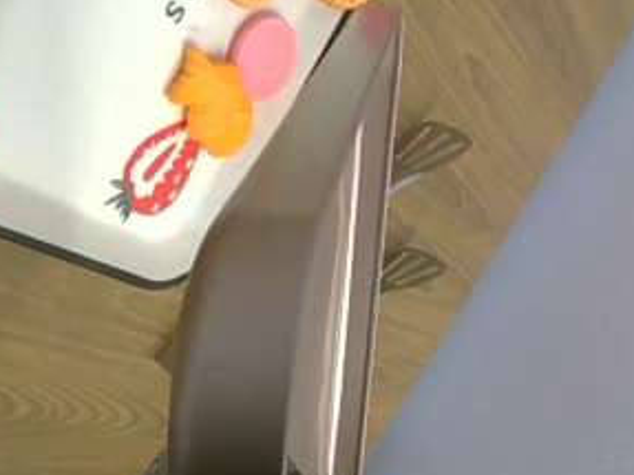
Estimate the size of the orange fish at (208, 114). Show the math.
Actual size ≈ 4.1 cm
Edges: (197, 141), (231, 64)
Size in pixels = √((231 - 197)² + (141 - 64)²) = 84 px
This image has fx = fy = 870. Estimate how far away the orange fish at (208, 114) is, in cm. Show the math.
Depth = focal length · actual size / size in pixels = 870 · 4.1 / 84 = 42.5 cm
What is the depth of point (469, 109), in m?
0.666
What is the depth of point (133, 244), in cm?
46.0
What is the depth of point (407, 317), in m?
0.780
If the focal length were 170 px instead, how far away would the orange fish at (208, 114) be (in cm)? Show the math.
Depth = focal length · actual size / size in pixels = 170 · 4.1 / 84 = 8.3 cm
